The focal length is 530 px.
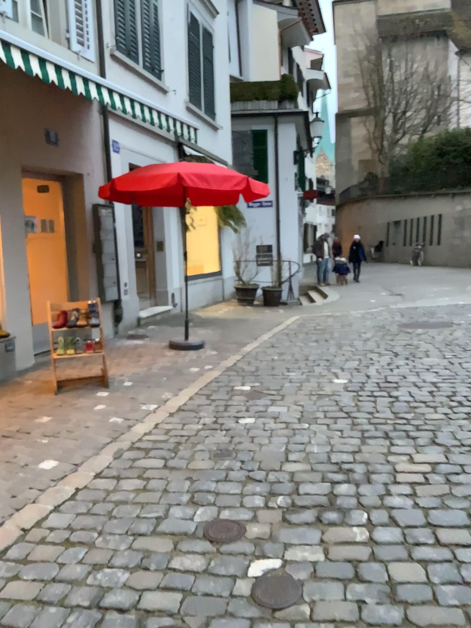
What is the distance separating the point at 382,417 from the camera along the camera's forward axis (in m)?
3.71

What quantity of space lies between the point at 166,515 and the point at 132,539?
9.3 inches

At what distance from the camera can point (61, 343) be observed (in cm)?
463

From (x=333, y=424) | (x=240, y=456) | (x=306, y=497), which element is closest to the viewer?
(x=306, y=497)

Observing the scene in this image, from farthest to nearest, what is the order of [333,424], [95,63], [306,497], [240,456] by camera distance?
[95,63], [333,424], [240,456], [306,497]

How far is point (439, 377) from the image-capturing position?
4566mm

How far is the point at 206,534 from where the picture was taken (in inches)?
93.4

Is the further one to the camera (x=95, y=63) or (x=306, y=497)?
(x=95, y=63)

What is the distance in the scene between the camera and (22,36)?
340 cm

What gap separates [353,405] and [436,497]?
148cm

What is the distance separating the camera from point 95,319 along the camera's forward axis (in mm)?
4848

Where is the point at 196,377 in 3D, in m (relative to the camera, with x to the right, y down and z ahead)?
(-0.35, 0.65, 4.83)

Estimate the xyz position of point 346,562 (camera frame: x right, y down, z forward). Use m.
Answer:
(0.45, 1.02, 2.10)

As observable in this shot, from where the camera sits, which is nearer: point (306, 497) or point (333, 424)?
point (306, 497)

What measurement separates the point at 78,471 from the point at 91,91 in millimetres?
2946

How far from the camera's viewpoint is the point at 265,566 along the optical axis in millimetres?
2115

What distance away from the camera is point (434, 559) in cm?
208

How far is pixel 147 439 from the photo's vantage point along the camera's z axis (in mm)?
3518

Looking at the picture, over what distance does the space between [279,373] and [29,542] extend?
2926 mm

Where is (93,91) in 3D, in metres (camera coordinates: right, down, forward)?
(-1.14, -1.75, 4.25)

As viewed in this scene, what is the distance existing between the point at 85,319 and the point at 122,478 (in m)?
2.16

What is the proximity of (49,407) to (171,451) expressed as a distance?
1354 millimetres

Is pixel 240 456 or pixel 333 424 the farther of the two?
pixel 333 424
